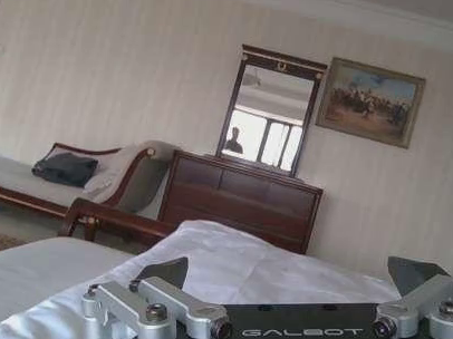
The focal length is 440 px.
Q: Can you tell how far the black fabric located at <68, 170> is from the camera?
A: approximately 3309 mm
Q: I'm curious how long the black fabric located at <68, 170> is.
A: approximately 439 mm
